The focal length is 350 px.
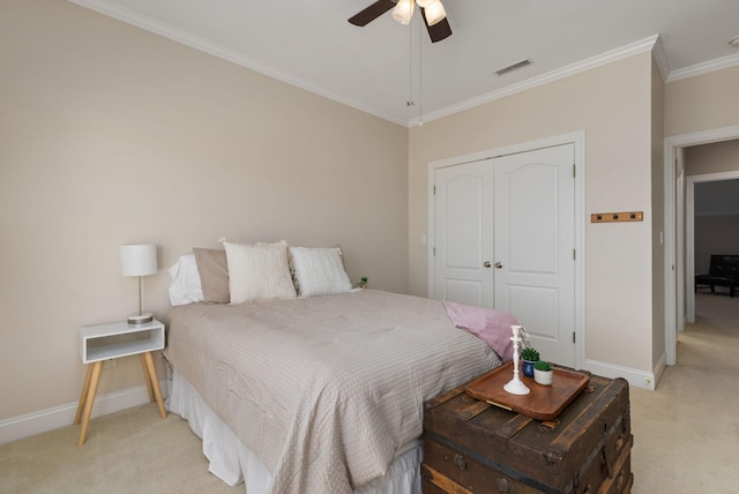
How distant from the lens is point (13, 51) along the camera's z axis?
6.63 feet

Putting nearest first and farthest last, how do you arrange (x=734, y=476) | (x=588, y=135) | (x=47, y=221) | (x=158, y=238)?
(x=734, y=476) → (x=47, y=221) → (x=158, y=238) → (x=588, y=135)

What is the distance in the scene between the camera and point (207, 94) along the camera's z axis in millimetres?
2760

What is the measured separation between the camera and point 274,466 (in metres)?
1.23

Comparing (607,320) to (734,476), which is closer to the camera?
(734,476)

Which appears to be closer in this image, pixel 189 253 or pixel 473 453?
pixel 473 453

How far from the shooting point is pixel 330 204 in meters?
3.62

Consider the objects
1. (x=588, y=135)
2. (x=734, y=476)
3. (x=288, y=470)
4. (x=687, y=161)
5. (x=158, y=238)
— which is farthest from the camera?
(x=687, y=161)

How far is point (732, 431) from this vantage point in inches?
83.7

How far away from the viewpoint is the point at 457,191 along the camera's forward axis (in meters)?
3.98

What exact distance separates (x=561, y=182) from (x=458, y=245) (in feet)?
4.01

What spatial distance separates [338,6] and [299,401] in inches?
93.7

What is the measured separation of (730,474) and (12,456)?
3699 millimetres

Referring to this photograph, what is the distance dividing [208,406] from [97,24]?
253 centimetres

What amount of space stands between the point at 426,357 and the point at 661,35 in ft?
10.0

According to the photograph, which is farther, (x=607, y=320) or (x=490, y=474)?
(x=607, y=320)

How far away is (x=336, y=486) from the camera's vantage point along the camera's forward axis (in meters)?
1.11

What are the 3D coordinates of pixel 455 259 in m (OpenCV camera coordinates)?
(0.99, 0.14, 4.01)

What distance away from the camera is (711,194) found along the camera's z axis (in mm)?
8266

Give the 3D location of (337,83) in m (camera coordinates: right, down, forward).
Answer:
(-0.31, -1.60, 3.40)

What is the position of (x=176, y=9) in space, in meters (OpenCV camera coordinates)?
(-1.31, -1.60, 2.35)

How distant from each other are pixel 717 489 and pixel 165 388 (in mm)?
3232

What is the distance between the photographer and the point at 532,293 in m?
3.39
